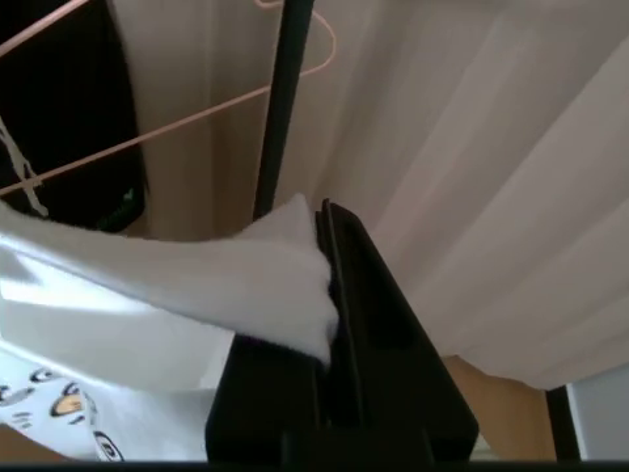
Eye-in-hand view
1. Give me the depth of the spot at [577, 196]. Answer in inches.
28 inches
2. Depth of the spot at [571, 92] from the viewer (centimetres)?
56 centimetres
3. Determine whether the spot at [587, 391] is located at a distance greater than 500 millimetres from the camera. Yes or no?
Yes
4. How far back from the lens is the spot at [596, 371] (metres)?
1.16 metres
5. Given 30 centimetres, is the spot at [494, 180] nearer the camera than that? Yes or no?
No
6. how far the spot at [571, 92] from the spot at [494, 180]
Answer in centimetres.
17 centimetres
